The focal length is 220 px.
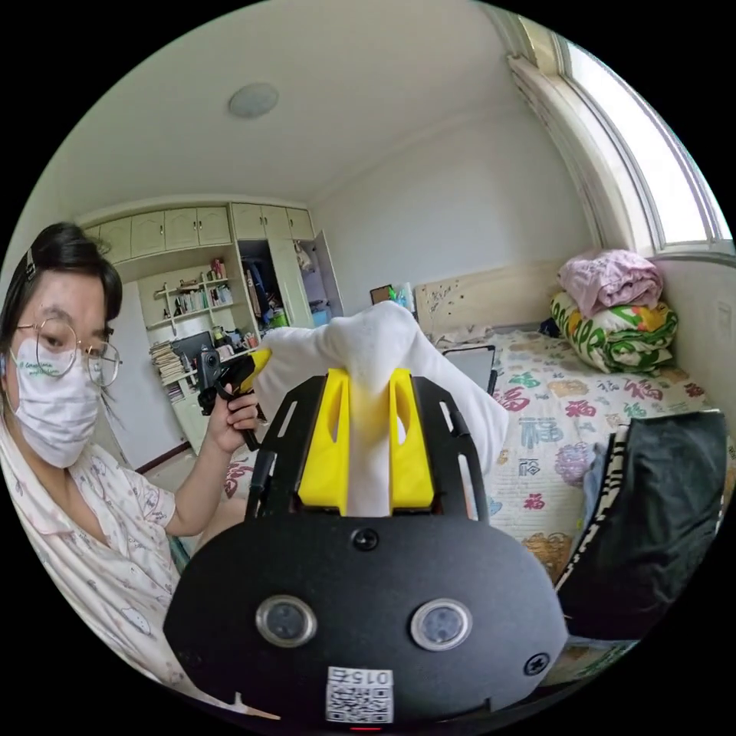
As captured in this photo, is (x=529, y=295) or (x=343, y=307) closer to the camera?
(x=529, y=295)

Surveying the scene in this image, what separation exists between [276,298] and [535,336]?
386.6 cm

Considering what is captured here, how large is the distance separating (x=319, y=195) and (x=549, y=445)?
487.8 cm

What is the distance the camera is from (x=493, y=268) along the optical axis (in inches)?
91.22

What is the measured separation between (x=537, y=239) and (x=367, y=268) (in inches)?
102.36

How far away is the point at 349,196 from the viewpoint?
302.3cm

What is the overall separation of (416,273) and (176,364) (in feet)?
12.020

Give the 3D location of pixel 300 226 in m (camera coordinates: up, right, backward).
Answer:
(2.883, -1.286, -3.442)

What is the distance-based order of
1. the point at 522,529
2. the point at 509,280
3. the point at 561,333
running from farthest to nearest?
the point at 509,280 > the point at 561,333 > the point at 522,529

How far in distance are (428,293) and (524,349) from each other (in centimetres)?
170.8

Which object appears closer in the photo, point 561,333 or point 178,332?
point 561,333

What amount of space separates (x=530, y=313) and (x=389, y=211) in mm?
2533

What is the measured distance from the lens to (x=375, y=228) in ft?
9.950

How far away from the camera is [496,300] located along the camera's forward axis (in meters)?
2.383

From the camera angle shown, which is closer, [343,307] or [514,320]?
[514,320]

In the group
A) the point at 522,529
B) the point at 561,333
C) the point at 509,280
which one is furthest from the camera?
the point at 509,280

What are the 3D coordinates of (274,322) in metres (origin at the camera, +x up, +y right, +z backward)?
(0.950, -1.611, -3.437)

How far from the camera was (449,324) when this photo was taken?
2.789 m

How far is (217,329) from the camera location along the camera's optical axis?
10.047 feet

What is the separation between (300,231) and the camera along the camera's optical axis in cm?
344.7

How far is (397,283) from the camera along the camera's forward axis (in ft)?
10.478

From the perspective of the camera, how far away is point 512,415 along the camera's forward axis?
2.865 ft

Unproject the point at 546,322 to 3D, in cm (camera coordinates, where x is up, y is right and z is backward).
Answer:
(59.2, 190.1, -181.1)
